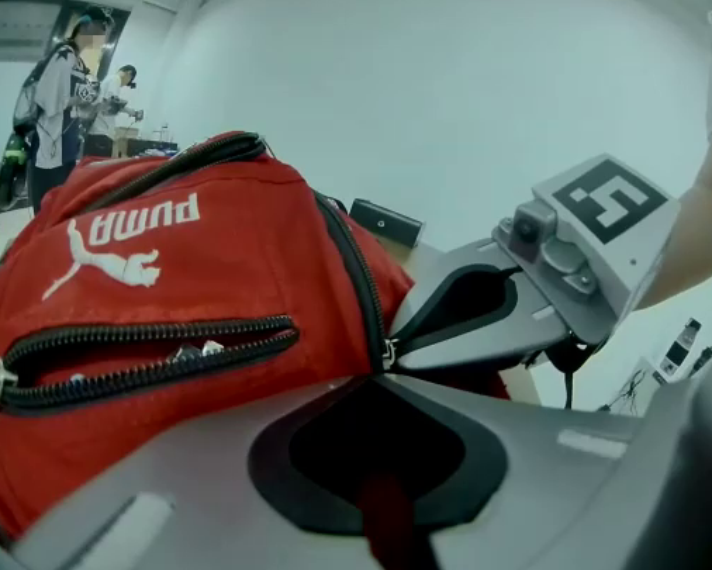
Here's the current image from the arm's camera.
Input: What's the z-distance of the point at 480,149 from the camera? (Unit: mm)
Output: 623 mm
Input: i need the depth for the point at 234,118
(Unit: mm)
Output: 1059 mm
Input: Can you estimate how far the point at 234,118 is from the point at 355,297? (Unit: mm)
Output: 1645 mm
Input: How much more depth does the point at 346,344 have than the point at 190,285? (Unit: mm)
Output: 42 mm
